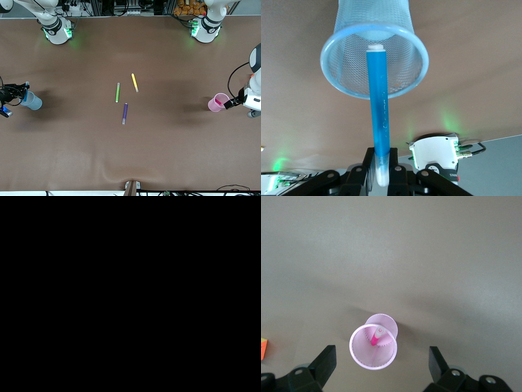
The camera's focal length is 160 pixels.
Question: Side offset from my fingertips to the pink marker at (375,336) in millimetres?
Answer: 21 left

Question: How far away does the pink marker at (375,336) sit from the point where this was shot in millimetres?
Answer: 293

